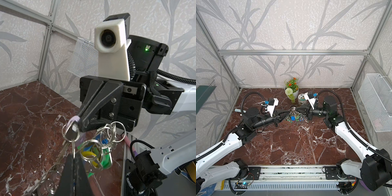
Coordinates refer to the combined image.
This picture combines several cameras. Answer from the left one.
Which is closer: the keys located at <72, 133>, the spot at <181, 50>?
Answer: the keys located at <72, 133>
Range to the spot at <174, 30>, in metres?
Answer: 0.579 metres
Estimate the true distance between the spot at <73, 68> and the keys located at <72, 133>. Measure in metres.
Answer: 0.572 metres
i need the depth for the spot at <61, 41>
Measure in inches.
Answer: 27.3 inches
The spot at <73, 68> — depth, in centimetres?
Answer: 63.7 centimetres
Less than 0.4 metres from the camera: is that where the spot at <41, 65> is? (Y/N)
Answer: N
